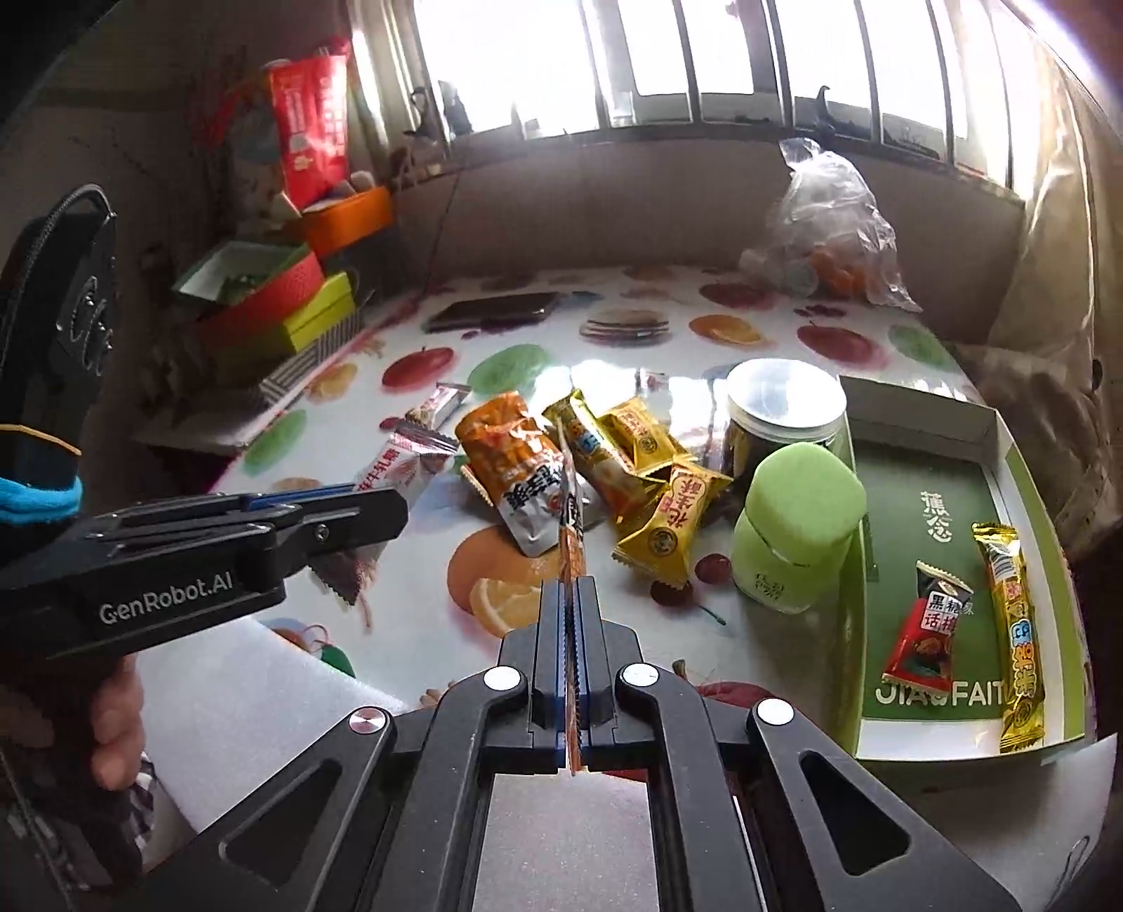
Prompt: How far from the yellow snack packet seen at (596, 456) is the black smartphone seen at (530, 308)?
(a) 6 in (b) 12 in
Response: (b)

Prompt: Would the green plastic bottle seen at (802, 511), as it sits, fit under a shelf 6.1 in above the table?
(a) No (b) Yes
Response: (b)

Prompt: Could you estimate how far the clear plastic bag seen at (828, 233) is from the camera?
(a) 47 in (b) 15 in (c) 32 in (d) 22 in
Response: (b)

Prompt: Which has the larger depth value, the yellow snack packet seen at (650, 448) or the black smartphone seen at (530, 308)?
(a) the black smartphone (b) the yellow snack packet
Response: (a)

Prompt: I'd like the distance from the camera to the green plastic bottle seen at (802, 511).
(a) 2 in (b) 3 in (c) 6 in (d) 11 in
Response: (c)

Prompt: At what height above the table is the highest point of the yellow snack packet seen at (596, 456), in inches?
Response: 1 in

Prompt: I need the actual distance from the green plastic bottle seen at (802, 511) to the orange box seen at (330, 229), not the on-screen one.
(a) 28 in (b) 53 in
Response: (a)

